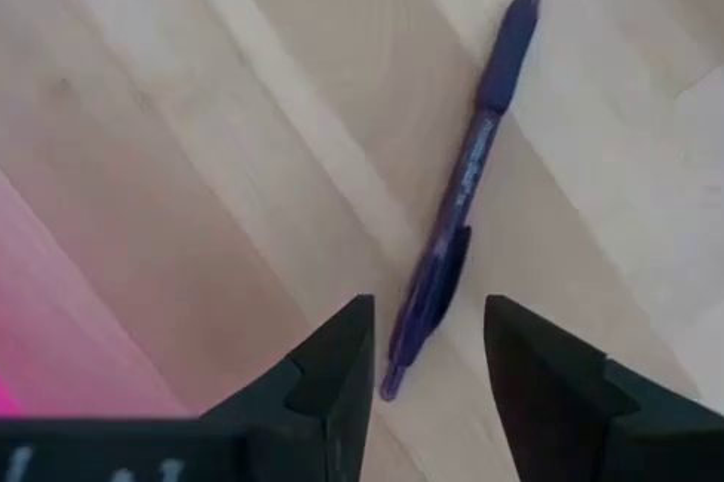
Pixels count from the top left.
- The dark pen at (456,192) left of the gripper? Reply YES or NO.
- NO
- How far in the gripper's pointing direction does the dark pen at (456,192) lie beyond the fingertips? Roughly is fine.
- Around 5cm to go.
